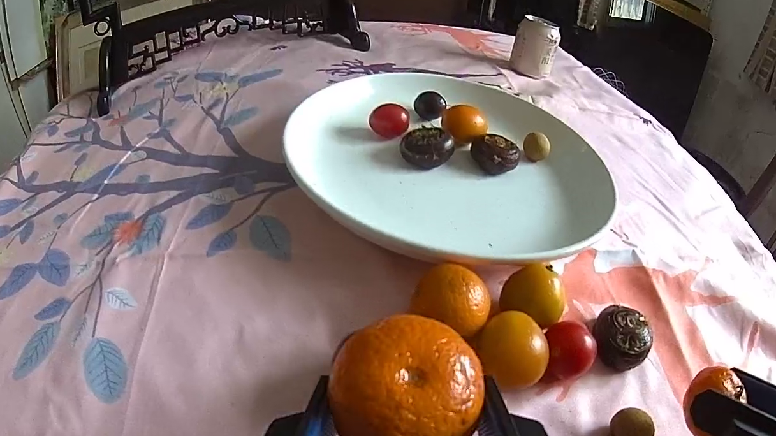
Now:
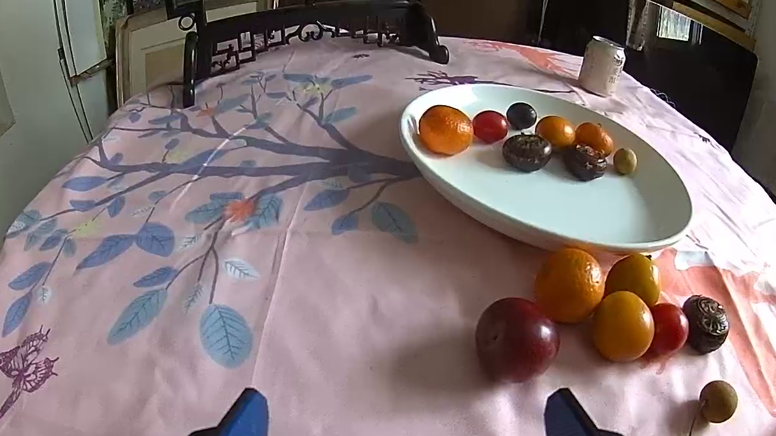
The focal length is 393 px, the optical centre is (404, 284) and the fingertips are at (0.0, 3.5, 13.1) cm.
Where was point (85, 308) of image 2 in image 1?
out of view
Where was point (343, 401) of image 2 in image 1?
out of view
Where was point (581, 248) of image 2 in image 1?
[462, 264]
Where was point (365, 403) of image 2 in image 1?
out of view
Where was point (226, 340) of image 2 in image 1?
[105, 374]
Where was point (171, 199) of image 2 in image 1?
[71, 222]
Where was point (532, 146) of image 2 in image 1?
[430, 141]
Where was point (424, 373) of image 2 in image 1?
[284, 408]
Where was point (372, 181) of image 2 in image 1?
[256, 191]
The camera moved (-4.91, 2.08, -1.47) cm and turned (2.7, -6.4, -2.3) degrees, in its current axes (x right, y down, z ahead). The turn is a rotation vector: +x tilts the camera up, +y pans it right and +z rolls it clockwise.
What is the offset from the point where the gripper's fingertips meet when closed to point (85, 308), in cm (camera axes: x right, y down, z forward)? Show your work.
Same point in image 1: out of view, so can't triangulate
Depth ≈ 19.3 cm
Right of the camera ≈ -20.8 cm
Down from the camera ≈ 1.5 cm
From the fingertips = (right, down, depth) - fingertips = (-20.8, 1.5, 19.3) - (0.0, 3.5, 13.1) = (-20.8, -2.0, 6.2) cm
If I closed now, would that point be between the fingertips? no
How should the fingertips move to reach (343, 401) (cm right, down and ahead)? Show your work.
Same point in image 1: out of view, so can't triangulate
Depth ≈ 17.3 cm
Right of the camera ≈ -2.8 cm
Down from the camera ≈ 5.4 cm
From the fingertips = (right, down, depth) - fingertips = (-2.8, 5.4, 17.3) - (0.0, 3.5, 13.1) = (-2.8, 1.9, 4.2) cm
If I closed now, would that point be between the fingertips? no
